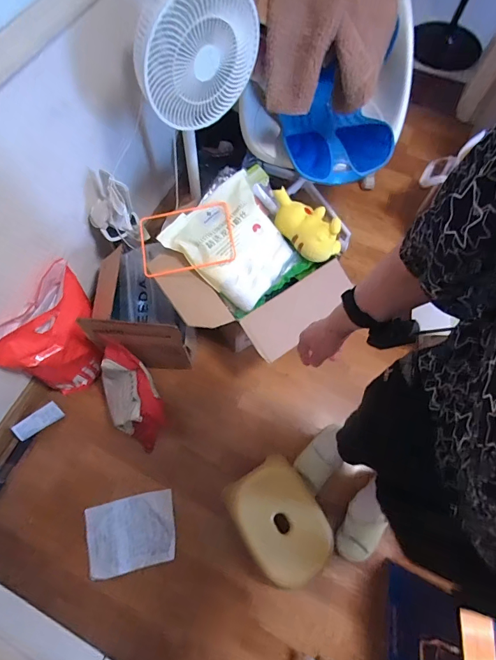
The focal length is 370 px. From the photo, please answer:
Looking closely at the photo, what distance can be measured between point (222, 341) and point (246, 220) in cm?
46.0

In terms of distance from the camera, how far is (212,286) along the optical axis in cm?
104.4

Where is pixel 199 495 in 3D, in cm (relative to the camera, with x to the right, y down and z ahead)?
(-14.8, 50.5, 114.0)

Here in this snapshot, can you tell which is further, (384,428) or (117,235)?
(117,235)

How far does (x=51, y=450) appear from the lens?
1.150 m

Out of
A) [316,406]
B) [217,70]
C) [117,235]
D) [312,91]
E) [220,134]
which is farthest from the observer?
[220,134]

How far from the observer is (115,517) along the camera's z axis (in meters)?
1.099

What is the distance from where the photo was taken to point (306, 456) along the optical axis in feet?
3.677

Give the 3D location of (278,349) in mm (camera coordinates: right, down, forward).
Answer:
(82, 52, 1016)

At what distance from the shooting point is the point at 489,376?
0.794 ft

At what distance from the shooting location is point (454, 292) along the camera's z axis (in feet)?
0.956

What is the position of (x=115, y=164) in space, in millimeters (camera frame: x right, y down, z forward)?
(-382, -477, 1038)

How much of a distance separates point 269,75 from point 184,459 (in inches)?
44.33

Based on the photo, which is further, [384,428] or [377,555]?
[377,555]

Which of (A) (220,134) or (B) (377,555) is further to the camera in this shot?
(A) (220,134)

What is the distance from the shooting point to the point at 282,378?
49.98 inches

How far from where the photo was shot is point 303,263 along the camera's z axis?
1074 mm

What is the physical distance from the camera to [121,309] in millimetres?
1092

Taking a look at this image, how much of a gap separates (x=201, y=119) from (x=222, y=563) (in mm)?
1198

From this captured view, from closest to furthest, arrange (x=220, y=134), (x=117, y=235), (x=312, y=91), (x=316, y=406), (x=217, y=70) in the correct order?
(x=217, y=70)
(x=312, y=91)
(x=117, y=235)
(x=316, y=406)
(x=220, y=134)

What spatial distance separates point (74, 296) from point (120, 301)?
123mm

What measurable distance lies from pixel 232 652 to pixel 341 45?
1.556m

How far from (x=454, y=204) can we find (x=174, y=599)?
1.193 metres
